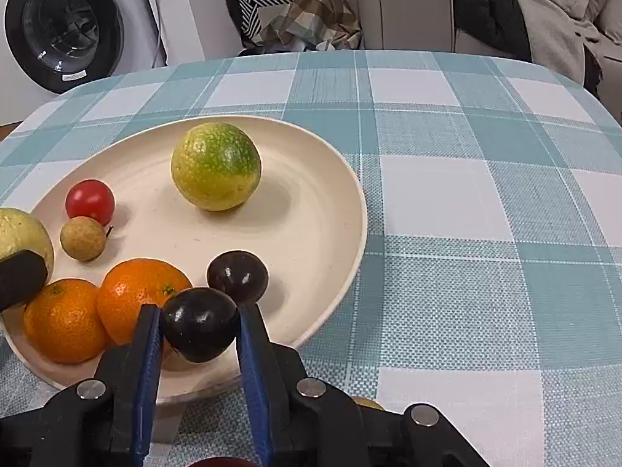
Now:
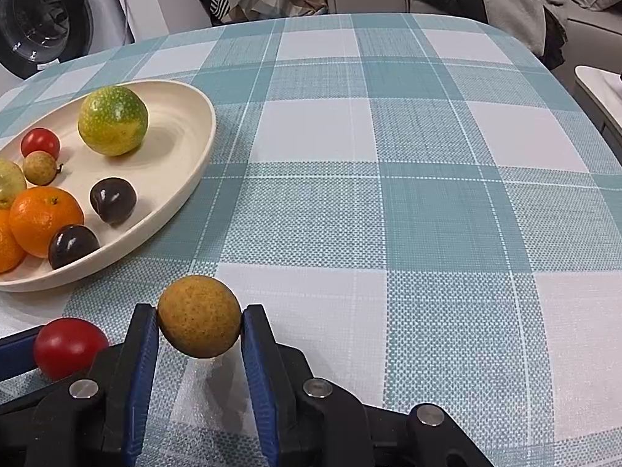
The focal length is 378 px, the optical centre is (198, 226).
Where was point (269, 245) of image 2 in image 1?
[431, 346]
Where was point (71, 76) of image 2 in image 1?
[119, 95]
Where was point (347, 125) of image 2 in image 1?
[475, 194]
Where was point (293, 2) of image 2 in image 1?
[328, 26]
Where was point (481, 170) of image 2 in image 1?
[598, 253]
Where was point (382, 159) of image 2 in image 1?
[517, 239]
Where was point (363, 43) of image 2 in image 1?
[458, 90]
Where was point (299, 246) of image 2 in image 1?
[461, 347]
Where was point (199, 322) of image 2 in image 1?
out of view
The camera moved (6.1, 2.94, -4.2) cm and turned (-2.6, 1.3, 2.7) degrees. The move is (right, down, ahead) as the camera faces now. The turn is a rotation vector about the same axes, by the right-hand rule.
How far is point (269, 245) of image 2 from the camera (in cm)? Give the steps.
Match in image 1: (431, 346)
Lens distortion: too large to triangulate
Estimated depth ≈ 17.3 cm
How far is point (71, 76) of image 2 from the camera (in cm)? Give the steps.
Match in image 1: (119, 95)
Lens distortion: too large to triangulate
Estimated depth ≈ 45.6 cm
